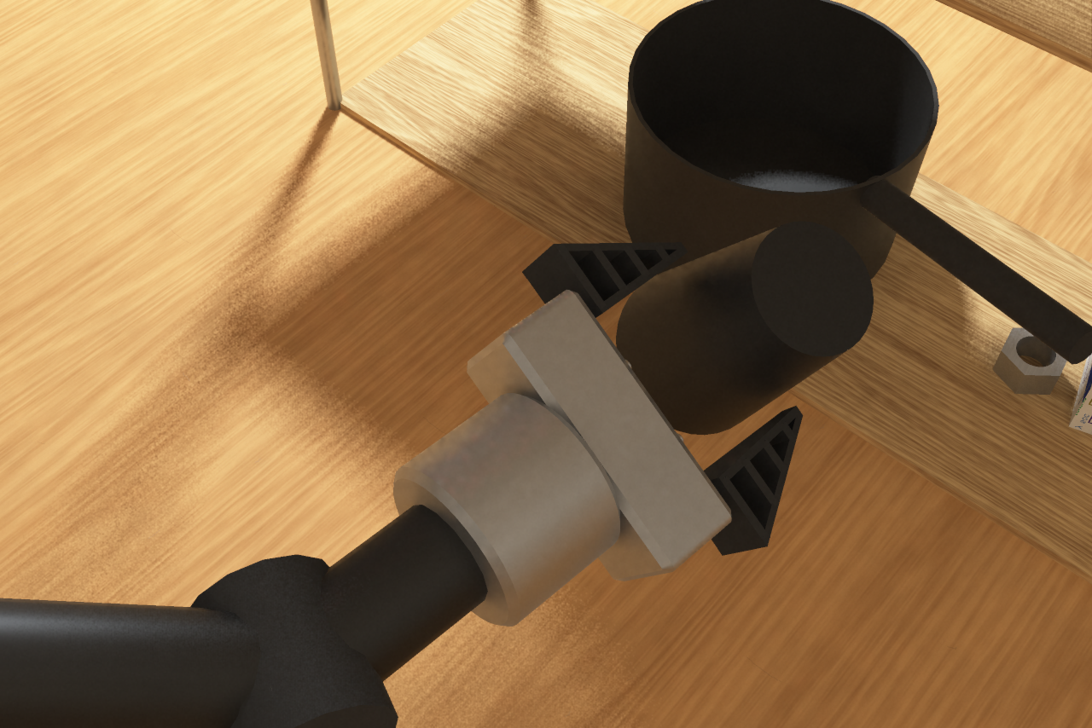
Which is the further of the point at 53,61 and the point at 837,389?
the point at 53,61

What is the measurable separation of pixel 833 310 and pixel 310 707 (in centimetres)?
23.8

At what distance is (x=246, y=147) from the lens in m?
0.965

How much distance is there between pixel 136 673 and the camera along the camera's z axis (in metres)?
0.381

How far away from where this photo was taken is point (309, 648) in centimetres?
40.6

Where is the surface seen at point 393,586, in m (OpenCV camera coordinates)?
(-0.051, 0.074, 0.427)

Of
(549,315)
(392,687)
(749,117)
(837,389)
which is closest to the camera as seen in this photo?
(549,315)

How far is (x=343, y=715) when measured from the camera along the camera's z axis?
0.399 metres

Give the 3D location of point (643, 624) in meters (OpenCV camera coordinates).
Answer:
(0.056, 0.148, 0.728)

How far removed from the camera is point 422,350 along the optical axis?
2.779ft

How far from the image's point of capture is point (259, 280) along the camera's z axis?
2.898 ft

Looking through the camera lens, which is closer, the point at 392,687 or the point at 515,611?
the point at 515,611

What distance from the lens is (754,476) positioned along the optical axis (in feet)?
1.615

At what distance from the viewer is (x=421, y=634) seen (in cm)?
43.3

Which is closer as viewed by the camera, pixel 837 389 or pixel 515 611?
pixel 515 611

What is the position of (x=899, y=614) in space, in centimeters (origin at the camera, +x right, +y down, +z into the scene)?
(20.3, 14.4, 73.3)

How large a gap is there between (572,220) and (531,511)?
19.75 inches

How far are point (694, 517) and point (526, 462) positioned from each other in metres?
0.070

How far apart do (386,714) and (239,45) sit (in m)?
0.753

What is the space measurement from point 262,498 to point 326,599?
14.51 inches

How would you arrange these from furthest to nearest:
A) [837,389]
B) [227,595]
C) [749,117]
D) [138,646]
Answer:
[749,117] > [837,389] > [227,595] > [138,646]

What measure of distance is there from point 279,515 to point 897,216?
41.0 cm

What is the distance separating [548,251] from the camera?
1.599ft
